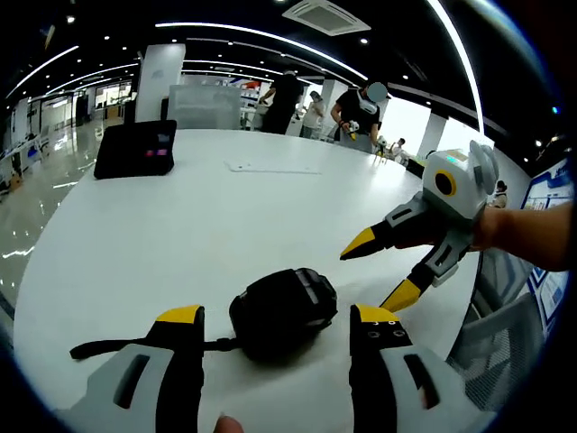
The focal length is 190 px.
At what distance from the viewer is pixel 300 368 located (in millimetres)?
142

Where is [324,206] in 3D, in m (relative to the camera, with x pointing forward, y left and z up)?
(0.434, -0.092, 0.028)

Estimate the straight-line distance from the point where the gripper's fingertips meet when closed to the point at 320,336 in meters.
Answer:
0.100

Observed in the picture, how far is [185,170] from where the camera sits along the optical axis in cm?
43.5

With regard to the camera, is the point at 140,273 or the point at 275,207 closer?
the point at 140,273

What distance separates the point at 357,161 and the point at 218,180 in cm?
86.2

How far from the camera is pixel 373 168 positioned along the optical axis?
100.5 centimetres

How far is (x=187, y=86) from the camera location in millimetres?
779

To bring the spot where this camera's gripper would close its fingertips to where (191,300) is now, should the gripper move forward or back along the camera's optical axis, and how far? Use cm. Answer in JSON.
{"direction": "forward", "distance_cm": 6.1}

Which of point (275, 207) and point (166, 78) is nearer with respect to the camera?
point (275, 207)

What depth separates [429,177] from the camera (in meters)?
0.146

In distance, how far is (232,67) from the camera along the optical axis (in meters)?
4.762

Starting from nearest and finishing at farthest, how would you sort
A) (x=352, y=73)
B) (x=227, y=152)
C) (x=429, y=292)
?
1. (x=429, y=292)
2. (x=227, y=152)
3. (x=352, y=73)

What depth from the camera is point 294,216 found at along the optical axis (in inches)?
14.37

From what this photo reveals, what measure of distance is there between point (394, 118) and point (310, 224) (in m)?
6.218

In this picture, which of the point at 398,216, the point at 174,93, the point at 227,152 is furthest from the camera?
the point at 174,93

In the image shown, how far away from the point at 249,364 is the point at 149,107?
4299mm

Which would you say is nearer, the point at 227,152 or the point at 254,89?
the point at 227,152

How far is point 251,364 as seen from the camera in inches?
5.37

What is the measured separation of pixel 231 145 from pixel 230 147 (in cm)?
2.7

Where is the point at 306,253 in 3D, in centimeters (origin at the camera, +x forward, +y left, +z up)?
(28.8, -3.3, -5.3)

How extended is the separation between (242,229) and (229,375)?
21.6 cm

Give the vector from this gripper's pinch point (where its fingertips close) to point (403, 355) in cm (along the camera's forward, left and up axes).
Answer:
(-6.3, -4.6, 0.1)

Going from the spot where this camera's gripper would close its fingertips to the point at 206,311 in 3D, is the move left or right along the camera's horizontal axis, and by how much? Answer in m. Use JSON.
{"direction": "left", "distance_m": 0.086}

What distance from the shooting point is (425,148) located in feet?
13.041

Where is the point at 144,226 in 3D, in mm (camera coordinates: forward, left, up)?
(242, 221, -14)

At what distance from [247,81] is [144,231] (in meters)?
7.090
